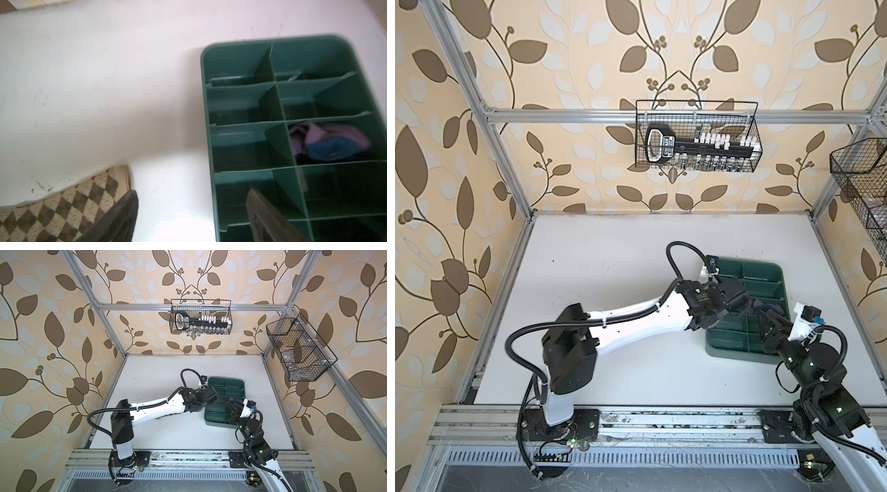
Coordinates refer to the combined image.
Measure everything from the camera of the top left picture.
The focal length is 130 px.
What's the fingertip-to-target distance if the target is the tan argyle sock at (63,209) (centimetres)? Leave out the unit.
28
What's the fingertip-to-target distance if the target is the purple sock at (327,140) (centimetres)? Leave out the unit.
20
